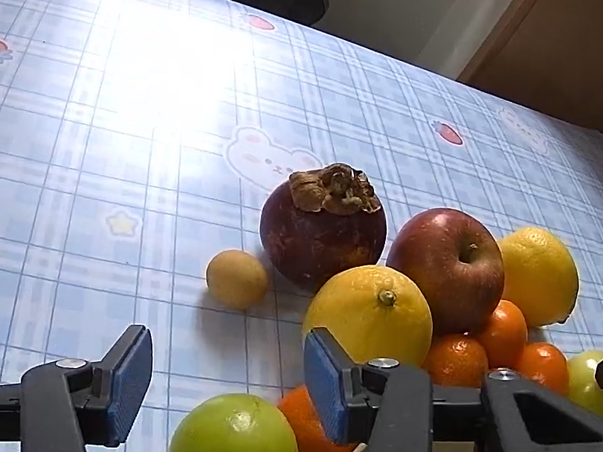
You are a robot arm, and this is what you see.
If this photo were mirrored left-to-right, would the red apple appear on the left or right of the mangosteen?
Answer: left
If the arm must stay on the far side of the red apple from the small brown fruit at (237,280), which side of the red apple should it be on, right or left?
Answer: right
